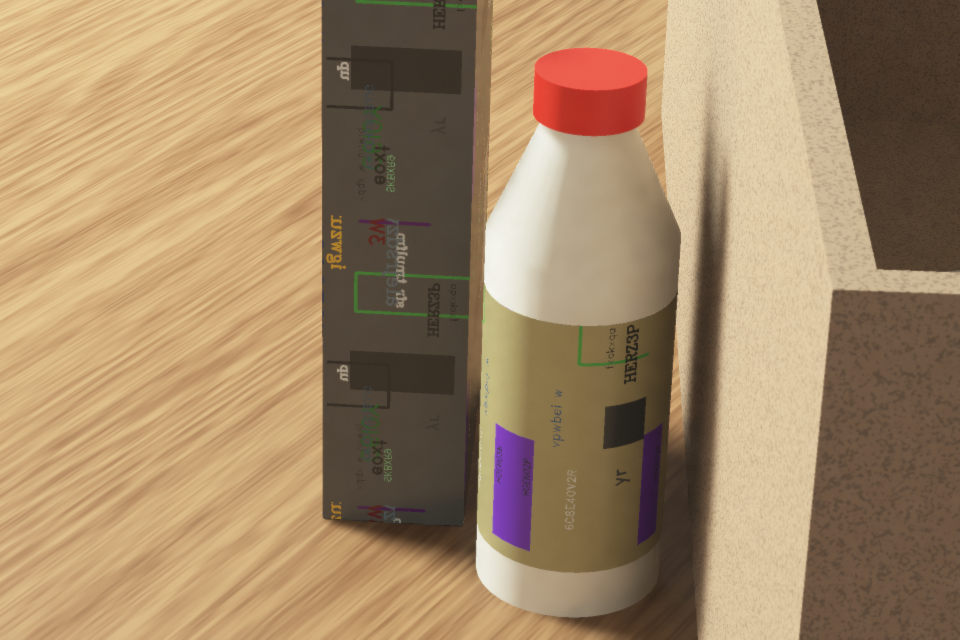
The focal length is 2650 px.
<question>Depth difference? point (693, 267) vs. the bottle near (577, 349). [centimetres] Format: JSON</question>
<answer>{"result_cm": 11.6}</answer>
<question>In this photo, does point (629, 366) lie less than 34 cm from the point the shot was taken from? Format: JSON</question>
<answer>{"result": false}</answer>
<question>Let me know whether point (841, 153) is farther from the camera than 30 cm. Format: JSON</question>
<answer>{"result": true}</answer>
